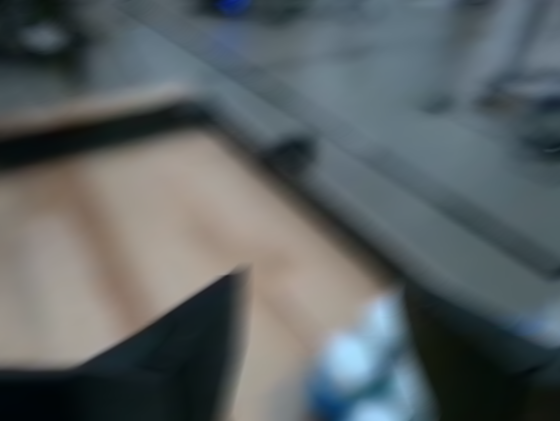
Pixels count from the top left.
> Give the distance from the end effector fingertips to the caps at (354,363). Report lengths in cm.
9.8
